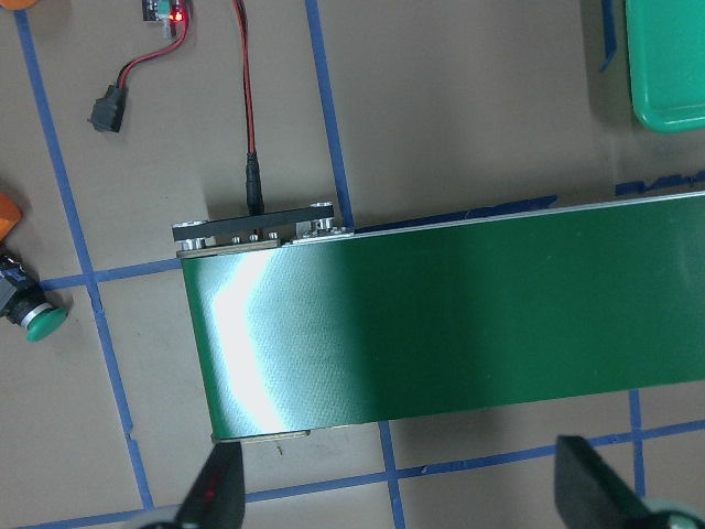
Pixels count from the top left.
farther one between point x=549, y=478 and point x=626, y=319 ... point x=549, y=478
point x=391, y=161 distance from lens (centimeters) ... 44.8
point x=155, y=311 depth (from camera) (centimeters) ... 47.0
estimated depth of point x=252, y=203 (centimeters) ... 44.6
